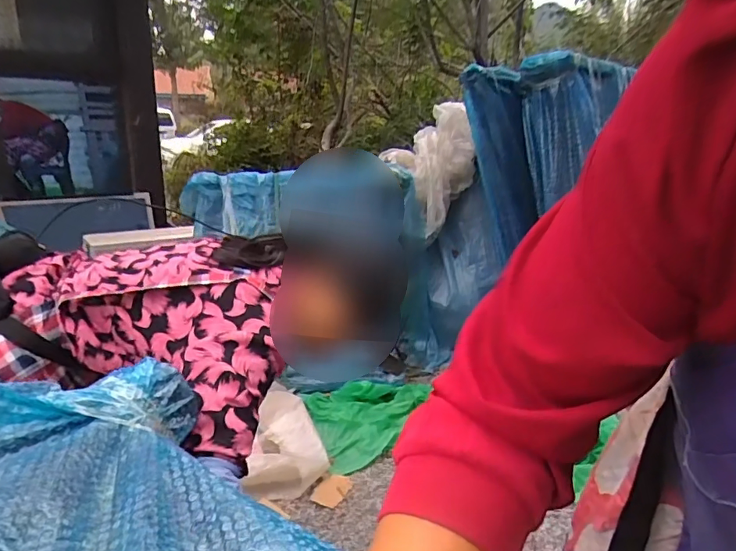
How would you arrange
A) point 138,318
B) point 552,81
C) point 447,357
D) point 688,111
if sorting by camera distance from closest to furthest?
point 688,111, point 138,318, point 552,81, point 447,357

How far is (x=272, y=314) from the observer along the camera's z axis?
2.641 feet

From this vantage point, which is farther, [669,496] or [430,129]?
[430,129]

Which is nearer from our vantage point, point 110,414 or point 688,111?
point 688,111

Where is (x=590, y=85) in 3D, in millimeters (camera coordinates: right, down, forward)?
(947, -811, 2081)

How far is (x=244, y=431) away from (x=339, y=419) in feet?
3.728

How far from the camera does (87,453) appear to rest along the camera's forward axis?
0.462m

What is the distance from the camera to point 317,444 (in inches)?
64.13

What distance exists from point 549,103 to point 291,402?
1592 millimetres

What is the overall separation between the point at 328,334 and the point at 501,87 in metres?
1.948

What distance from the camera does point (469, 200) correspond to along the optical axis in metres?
2.350

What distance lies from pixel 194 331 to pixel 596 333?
643mm

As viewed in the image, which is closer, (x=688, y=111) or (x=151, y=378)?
(x=688, y=111)

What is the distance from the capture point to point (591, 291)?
0.831ft

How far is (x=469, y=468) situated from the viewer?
282mm

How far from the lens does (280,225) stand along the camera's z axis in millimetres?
2090

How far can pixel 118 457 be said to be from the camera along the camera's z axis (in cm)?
49.0

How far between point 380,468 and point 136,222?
187.4cm

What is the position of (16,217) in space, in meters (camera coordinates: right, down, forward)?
(-1.694, -0.280, 2.350)

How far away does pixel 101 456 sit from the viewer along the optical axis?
18.58 inches

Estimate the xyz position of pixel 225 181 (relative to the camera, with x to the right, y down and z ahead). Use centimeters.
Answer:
(-58.4, -38.6, 200.2)

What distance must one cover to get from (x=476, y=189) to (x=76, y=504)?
219.5 centimetres

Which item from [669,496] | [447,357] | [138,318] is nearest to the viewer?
[669,496]
